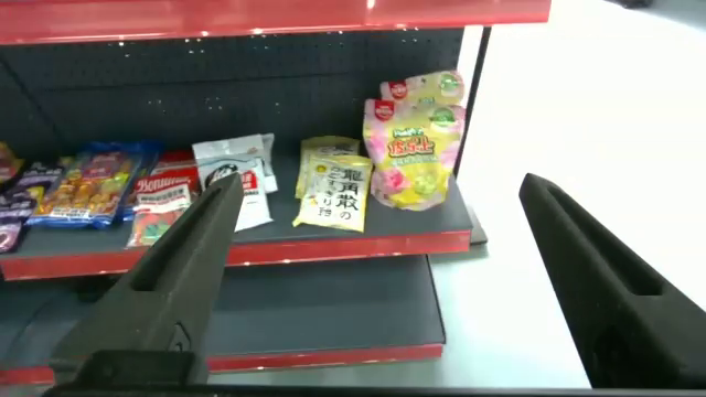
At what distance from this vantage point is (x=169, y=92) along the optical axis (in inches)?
30.14

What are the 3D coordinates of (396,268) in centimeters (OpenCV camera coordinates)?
(13.2, 21.4, 110.0)

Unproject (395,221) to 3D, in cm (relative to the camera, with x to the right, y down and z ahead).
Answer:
(8.1, 4.5, 69.8)

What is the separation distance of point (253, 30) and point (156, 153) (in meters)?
0.587

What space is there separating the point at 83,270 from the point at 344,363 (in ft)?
2.127

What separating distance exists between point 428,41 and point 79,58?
68.7cm

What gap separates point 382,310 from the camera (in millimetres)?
1005

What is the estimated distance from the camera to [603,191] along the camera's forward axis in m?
1.392

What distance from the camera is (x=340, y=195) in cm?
71.4

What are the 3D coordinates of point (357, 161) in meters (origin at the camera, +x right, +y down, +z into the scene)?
(0.011, -0.079, 0.794)

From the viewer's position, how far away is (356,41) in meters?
0.719

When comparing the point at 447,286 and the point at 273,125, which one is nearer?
the point at 273,125

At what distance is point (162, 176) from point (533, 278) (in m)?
1.098

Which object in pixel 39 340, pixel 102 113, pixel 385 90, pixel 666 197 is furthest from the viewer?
pixel 666 197

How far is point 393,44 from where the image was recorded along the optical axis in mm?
728

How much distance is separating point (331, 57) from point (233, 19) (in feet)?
1.280

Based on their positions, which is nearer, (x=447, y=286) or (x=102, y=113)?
(x=102, y=113)

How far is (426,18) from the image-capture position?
1.253 feet

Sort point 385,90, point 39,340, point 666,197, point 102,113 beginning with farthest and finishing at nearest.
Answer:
1. point 666,197
2. point 39,340
3. point 102,113
4. point 385,90

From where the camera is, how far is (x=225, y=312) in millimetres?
1011

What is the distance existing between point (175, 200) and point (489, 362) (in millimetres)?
888

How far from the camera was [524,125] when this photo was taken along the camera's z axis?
1.622 m

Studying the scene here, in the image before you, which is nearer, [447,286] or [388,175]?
[388,175]
